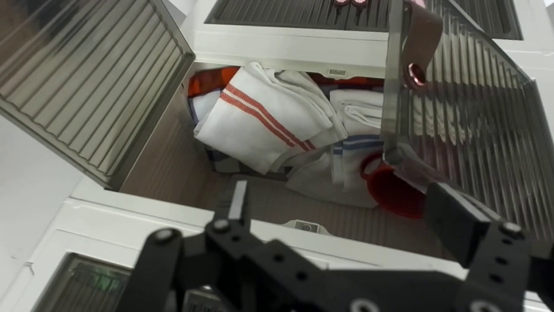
**In this image, which is closer: the red mug at (389,191) or the spot at pixel (64,77)?**
spot at pixel (64,77)

**Which is further into the scene, the spot at pixel (130,242) or the spot at pixel (327,121)?**
spot at pixel (327,121)

**Depth of the spot at pixel (320,28) from the viewer? Answer in cm.**
40.8

